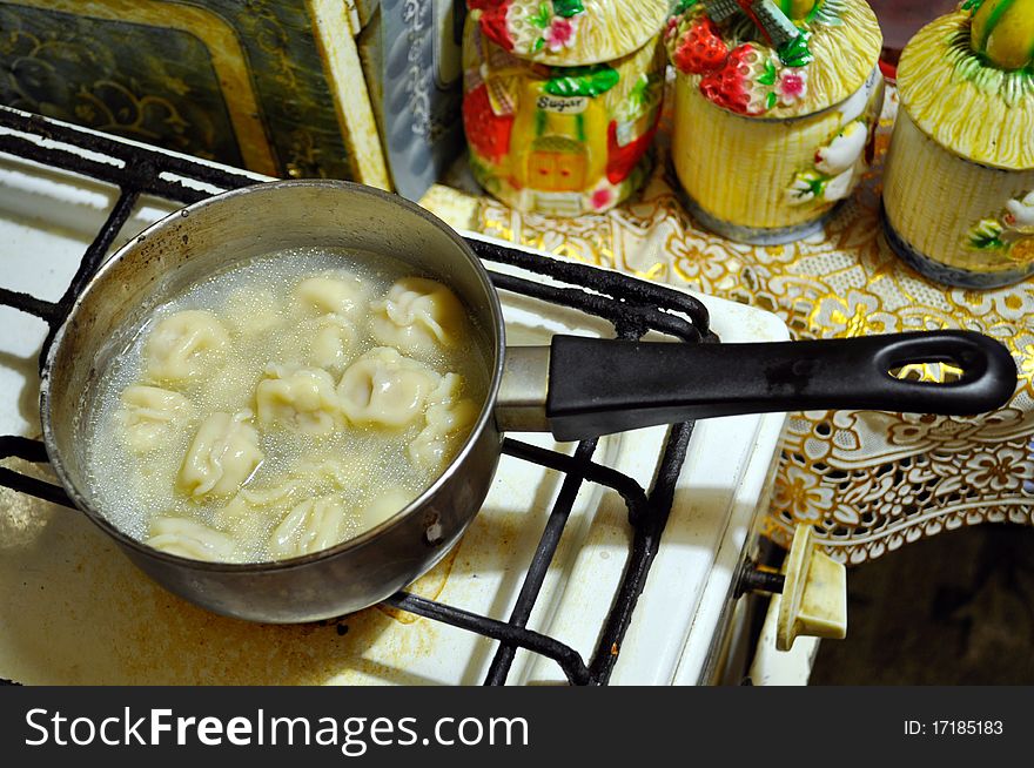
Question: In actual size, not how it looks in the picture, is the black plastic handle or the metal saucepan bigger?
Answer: the metal saucepan

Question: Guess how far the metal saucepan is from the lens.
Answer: 0.551 meters

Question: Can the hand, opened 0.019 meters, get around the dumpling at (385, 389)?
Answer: no

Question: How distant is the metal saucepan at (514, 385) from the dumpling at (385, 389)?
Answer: 0.063 meters

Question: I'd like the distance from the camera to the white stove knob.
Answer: 0.597 meters

